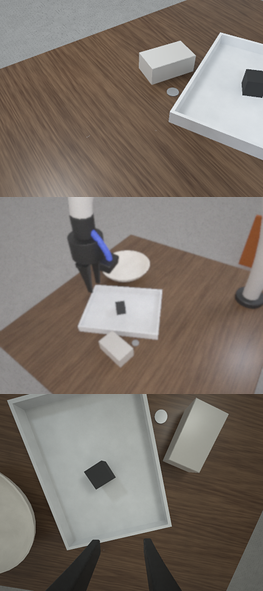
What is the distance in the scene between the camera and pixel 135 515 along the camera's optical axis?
0.231 meters

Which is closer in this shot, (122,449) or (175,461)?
(175,461)

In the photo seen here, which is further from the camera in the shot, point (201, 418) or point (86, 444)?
point (86, 444)

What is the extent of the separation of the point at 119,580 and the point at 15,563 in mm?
190

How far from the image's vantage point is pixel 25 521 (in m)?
0.232

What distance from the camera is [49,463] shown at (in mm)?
214

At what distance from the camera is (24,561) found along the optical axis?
0.254m

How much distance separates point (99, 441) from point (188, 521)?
0.217m

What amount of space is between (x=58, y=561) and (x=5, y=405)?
0.935 feet

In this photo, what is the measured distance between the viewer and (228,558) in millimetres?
252

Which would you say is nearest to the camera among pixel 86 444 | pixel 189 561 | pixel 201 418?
pixel 201 418

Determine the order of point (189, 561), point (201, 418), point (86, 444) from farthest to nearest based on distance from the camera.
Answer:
1. point (189, 561)
2. point (86, 444)
3. point (201, 418)

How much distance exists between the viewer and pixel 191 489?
0.225m

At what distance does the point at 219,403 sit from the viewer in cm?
19.8

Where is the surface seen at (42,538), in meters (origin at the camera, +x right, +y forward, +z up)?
(-0.172, 0.244, -0.090)

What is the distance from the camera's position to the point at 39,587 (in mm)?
266

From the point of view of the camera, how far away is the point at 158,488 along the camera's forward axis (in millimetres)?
221

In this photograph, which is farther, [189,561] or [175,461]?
[189,561]

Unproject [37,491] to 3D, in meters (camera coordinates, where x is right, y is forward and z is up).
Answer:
(-0.169, 0.226, 0.002)

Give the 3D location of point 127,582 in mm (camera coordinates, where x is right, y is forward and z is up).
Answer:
(-8, 263, -193)

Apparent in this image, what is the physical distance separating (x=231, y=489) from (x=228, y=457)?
0.193 ft

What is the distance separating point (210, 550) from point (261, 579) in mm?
1640

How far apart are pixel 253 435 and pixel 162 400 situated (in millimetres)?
163
